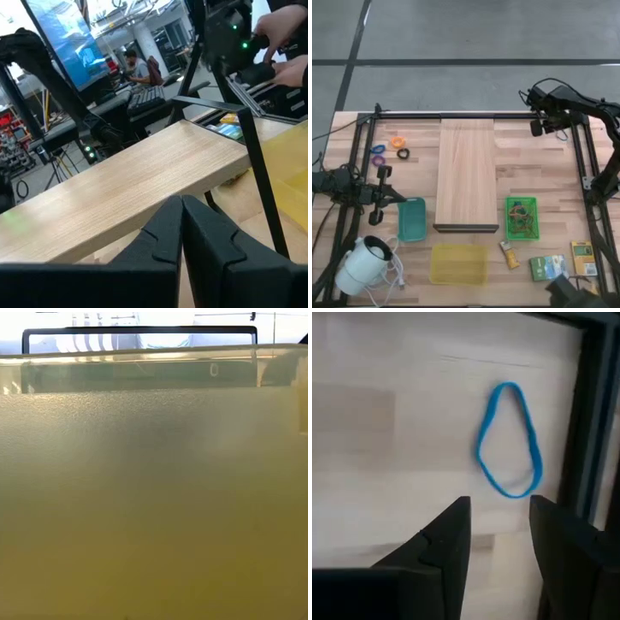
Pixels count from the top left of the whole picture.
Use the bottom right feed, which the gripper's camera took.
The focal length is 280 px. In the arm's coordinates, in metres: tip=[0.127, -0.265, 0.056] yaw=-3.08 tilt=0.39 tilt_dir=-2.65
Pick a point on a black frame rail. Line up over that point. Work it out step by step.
Black frame rail: pixel (597, 440)
Where the gripper would land: (459, 474)
Gap right in the picture ≈ 0.094 m
Gap up in the picture ≈ 0.019 m
Picture right, in the arm's axes = (cos(yaw), sin(yaw)) = (cos(-3.08), sin(-3.08)) = (-0.998, -0.062)
Picture up, in the arm's axes = (-sin(yaw), cos(yaw)) = (0.062, -0.998)
Move = gap right × picture right + gap up × picture up = 0.094 × (-0.998, -0.062) + 0.019 × (0.062, -0.998) = (-0.093, -0.025) m
Target = tip + move = (0.127, -0.265) + (-0.093, -0.025) = (0.034, -0.290) m
Length of the move = √((-0.093)² + (-0.025)²) = 0.096 m
Lined up before the move (within 0.02 m)? 0.096 ≥ 0.02, so no
